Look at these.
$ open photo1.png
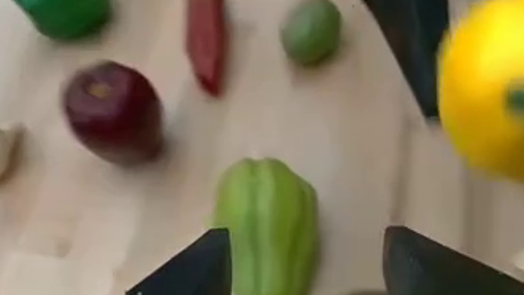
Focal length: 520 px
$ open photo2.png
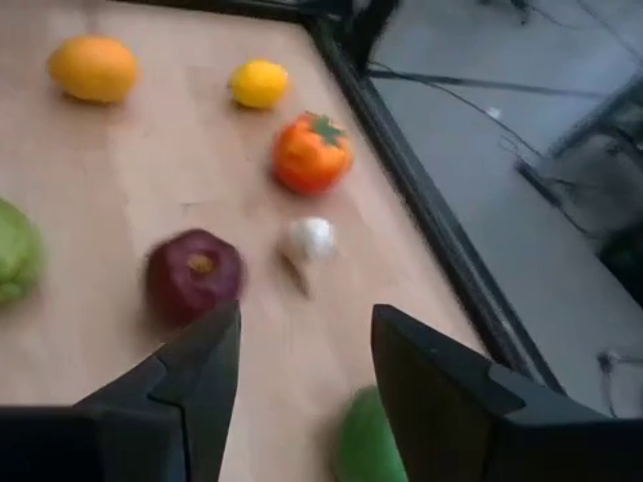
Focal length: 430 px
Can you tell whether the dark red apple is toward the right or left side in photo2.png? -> Left.
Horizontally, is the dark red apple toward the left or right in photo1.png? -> Left.
